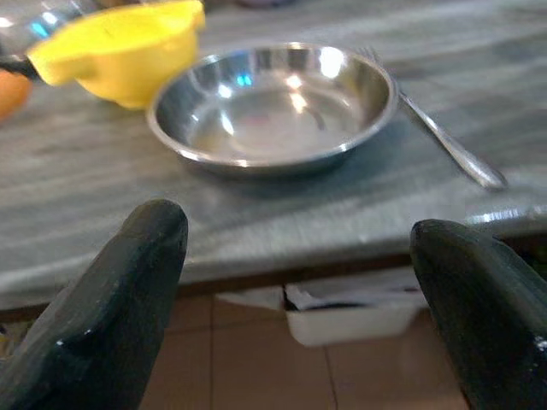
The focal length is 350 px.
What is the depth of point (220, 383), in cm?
81.2
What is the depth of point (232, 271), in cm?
17.5
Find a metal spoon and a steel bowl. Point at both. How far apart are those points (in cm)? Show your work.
Metal spoon: at (483, 174), depth ≈ 19.5 cm
Steel bowl: at (284, 108), depth ≈ 25.8 cm
Gap in the image plane ≈ 12.4 cm
Depth gap = 25.8 - 19.5 = 6.3 cm
Total distance = sqrt(gap in the image plane^2 + depth gap^2) = sqrt(12.4^2 + 6.3^2) = 13.9 cm
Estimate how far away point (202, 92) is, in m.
0.251
